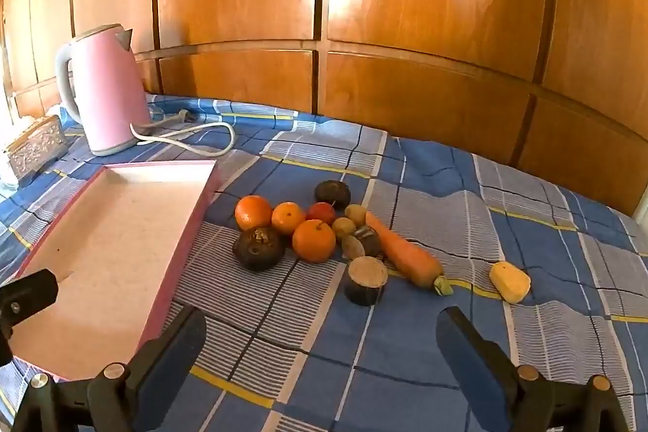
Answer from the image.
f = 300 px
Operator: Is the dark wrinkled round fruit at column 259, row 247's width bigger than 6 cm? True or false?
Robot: false
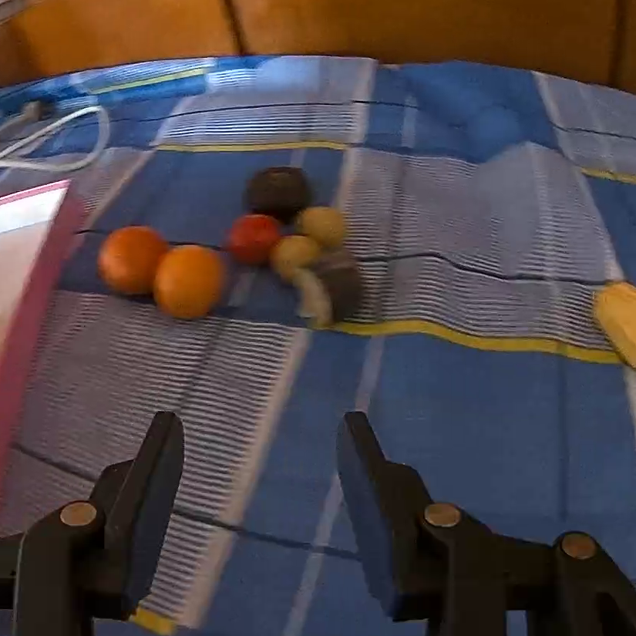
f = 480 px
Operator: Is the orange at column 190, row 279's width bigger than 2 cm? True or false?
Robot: true
